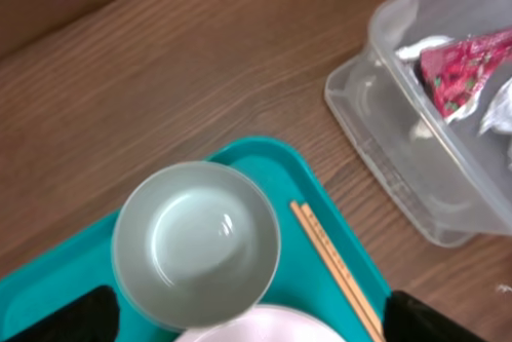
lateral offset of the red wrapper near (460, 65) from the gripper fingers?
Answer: right: 6.8 inches
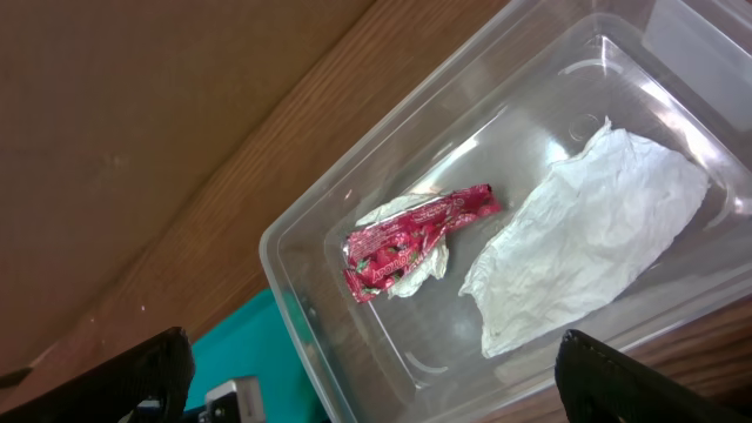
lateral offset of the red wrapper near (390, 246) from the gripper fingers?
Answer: right: 0.5 inches
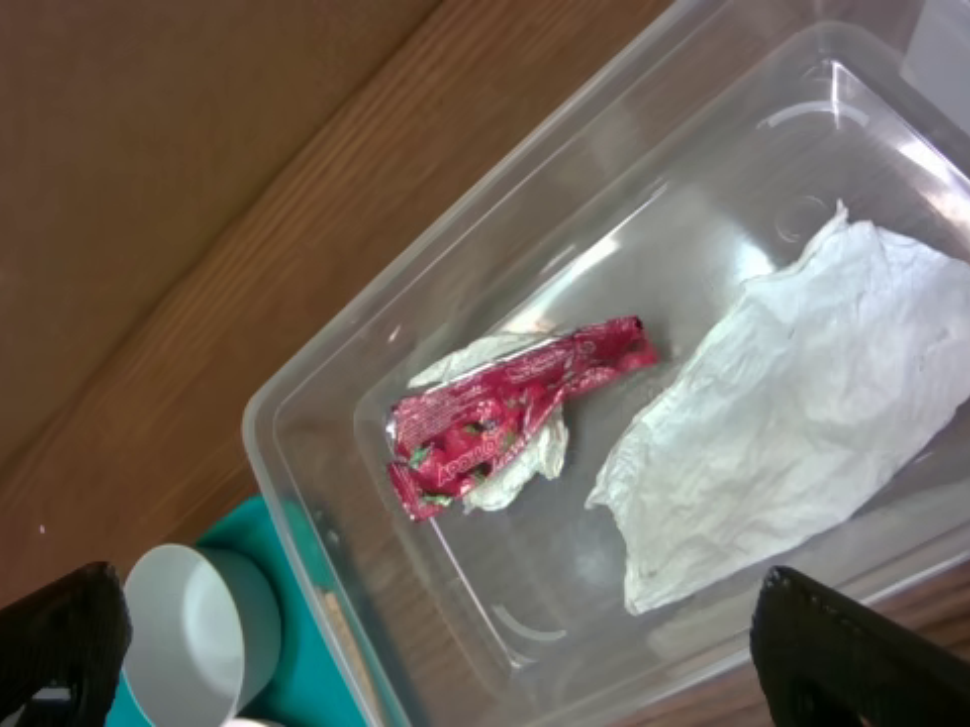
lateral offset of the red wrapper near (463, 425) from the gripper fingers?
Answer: right: 0.5 inches
